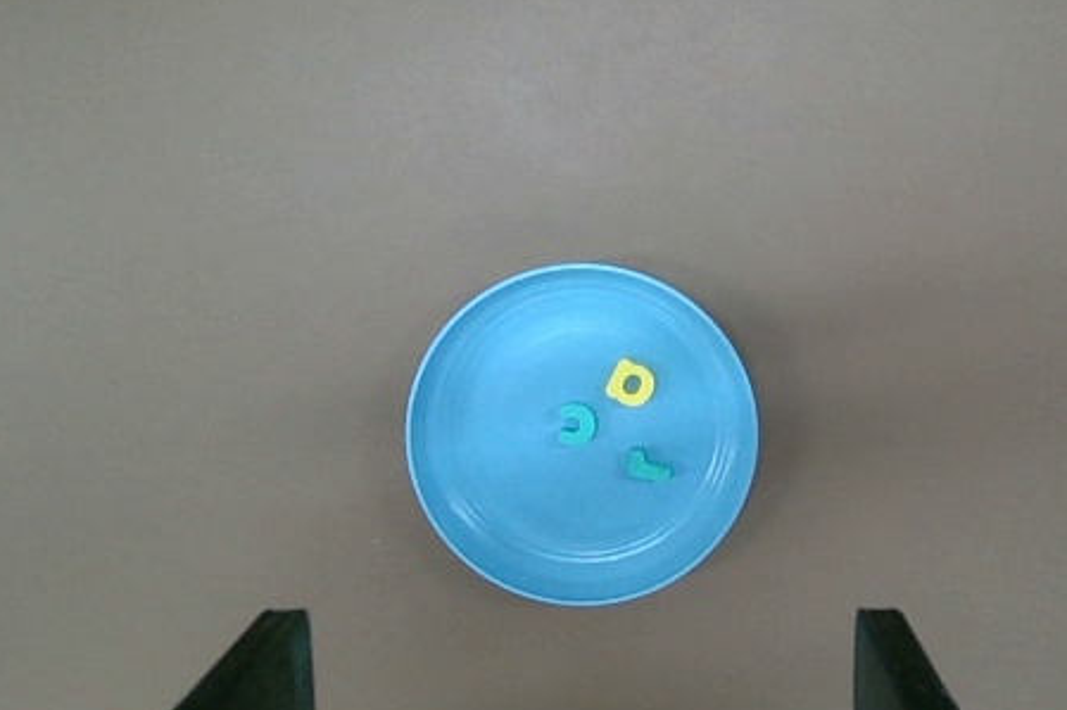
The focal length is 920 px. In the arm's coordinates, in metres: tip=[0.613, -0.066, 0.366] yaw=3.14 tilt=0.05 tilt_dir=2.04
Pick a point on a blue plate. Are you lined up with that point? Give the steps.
Blue plate: pixel (592, 521)
Spot straight below the gripper: (612, 306)
Offset right in the image ≈ -0.015 m
Offset up in the image ≈ -0.127 m
Image right, in the arm's axes = (cos(yaw), sin(yaw)) = (cos(3.14), sin(3.14)) = (-1.000, 0.002)
Image up, in the arm's axes = (-sin(yaw), cos(yaw)) = (-0.002, -1.000)
Move = offset right × image right + offset up × image up = -0.015 × (-1.000, 0.002) + (-0.127) × (-0.002, -1.000) = (0.015, 0.127) m
Goal = tip + move = (0.613, -0.066) + (0.015, 0.127) = (0.628, 0.061) m
Length of the move = √(0.015² + 0.127²) = 0.128 m
Lined up (within 0.02 m)? 0.128 ≥ 0.02, so no
